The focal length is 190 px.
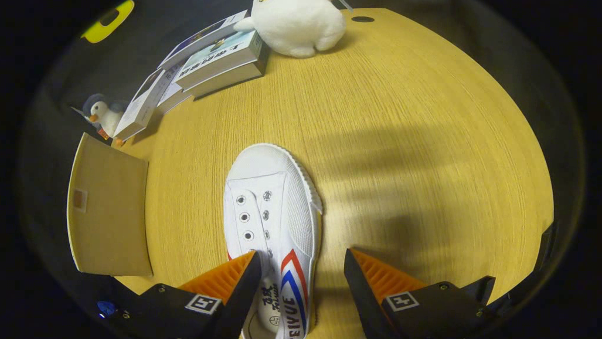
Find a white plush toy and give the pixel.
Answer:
[296,17]

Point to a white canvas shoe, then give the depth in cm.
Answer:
(273, 213), 15.6 cm

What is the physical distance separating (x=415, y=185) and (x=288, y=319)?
18.5 centimetres

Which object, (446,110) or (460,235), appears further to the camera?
(446,110)

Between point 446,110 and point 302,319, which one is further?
point 446,110

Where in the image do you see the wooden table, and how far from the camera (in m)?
[419, 137], 0.174 m

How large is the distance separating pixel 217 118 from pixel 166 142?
15.0cm

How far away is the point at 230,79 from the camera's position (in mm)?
296

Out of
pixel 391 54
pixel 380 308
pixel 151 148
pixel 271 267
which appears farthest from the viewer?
pixel 151 148

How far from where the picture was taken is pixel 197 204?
238 millimetres

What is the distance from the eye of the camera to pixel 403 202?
0.159m

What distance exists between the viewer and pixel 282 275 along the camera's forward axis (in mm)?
134

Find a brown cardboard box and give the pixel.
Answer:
[109, 213]

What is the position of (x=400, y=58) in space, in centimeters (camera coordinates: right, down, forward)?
(15.1, -19.8, 21.9)

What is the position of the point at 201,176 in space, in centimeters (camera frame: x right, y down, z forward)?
(-14.3, 0.9, 25.2)

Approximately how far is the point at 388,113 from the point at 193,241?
1.025 feet

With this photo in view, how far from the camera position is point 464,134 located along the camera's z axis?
155mm

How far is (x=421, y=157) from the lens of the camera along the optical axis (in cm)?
16.6

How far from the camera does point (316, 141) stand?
21.1 centimetres

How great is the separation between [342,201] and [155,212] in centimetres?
32.4

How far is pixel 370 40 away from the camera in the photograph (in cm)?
25.4
